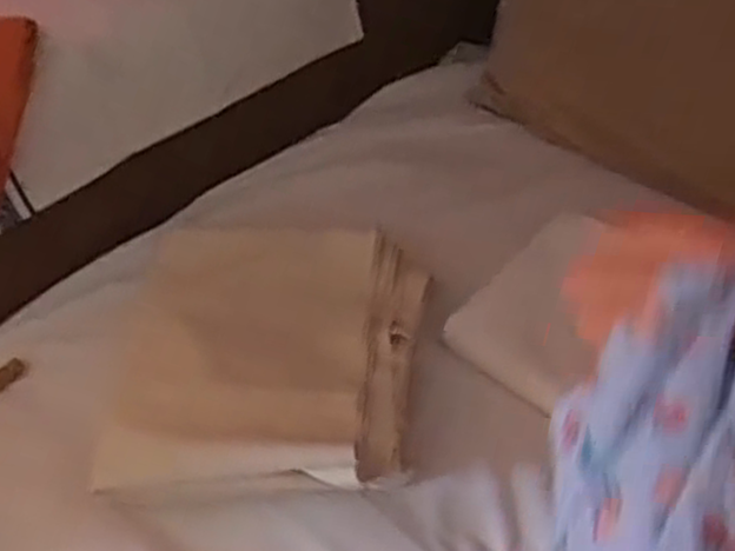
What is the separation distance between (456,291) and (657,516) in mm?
575

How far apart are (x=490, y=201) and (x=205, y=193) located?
12.32 inches

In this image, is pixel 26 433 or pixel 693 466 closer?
pixel 693 466

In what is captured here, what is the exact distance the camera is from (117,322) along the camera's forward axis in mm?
848

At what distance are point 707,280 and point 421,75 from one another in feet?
2.775

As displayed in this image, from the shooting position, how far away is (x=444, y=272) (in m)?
0.896

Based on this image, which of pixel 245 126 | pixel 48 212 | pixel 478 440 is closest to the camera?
pixel 478 440

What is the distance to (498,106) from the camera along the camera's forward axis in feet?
3.521

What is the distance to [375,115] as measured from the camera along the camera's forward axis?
109.7 cm

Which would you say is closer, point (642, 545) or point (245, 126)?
point (642, 545)

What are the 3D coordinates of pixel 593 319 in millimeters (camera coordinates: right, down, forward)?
(98, 19, 393)

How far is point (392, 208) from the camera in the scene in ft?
3.217

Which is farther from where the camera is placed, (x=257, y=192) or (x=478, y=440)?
(x=257, y=192)

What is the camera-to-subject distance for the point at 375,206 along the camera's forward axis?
98.1 cm

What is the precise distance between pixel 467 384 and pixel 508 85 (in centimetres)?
38.4

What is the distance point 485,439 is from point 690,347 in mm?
497

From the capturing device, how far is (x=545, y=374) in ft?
2.636

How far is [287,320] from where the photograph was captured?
2.742 feet

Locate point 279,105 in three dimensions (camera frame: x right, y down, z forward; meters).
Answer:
(-0.101, -0.195, 1.041)

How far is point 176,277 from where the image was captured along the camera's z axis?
0.884 m

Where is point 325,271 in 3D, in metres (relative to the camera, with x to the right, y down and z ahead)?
(-0.041, -0.004, 0.880)

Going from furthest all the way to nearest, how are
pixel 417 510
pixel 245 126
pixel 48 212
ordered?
pixel 245 126 → pixel 48 212 → pixel 417 510

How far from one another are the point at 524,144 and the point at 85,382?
565 mm
